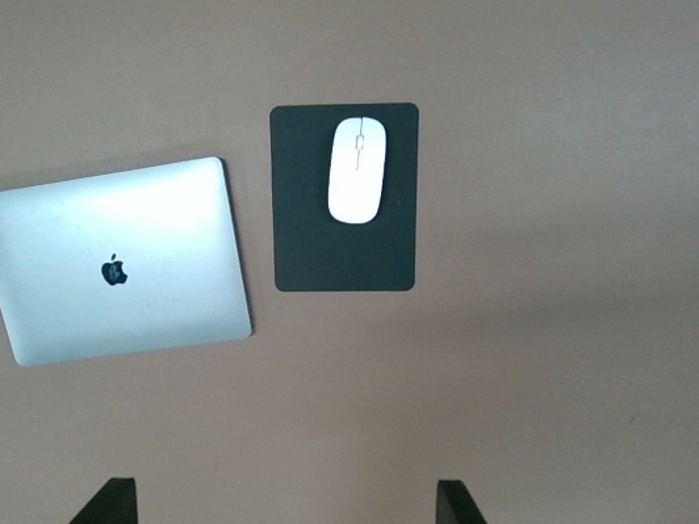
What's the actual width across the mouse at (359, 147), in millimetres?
57 mm
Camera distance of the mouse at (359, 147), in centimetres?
54.7 cm
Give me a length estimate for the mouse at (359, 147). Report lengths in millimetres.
113 mm
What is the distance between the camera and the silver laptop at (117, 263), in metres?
0.599 m
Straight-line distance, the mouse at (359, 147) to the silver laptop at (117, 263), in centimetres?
31.0 cm
